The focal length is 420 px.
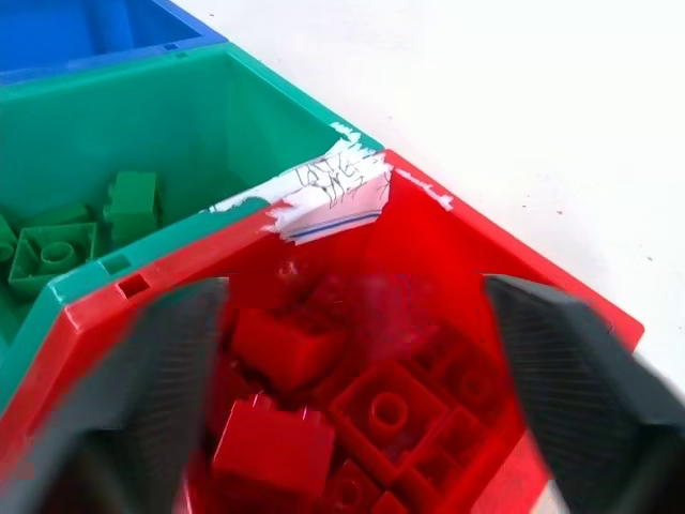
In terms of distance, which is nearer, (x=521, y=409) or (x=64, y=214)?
(x=521, y=409)

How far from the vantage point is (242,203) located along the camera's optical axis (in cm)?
15.2

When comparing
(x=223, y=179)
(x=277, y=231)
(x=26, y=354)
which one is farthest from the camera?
(x=223, y=179)

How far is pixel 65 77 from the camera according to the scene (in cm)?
19.2

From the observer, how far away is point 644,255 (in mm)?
281

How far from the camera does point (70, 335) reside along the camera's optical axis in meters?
0.11

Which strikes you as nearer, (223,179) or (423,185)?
(423,185)

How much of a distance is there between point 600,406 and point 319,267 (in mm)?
127

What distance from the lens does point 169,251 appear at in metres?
0.13

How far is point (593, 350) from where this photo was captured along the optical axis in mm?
66

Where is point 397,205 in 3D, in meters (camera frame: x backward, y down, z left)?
(-0.184, -0.022, -0.026)

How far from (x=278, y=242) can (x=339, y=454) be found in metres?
0.08

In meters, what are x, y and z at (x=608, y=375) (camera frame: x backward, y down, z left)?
(-0.062, 0.017, -0.040)

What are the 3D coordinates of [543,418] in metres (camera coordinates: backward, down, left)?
(-0.076, 0.029, -0.037)

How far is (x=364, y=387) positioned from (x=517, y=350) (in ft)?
0.27

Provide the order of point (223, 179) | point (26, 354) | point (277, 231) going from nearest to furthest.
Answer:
point (26, 354) → point (277, 231) → point (223, 179)

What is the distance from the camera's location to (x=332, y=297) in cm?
18.3

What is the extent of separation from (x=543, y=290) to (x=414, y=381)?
88 mm

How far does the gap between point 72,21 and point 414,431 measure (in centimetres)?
32.5

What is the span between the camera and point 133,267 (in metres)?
0.13

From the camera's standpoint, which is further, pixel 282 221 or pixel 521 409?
pixel 282 221

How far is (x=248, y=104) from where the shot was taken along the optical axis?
23.3 centimetres

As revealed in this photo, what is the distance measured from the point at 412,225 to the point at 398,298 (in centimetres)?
3.3
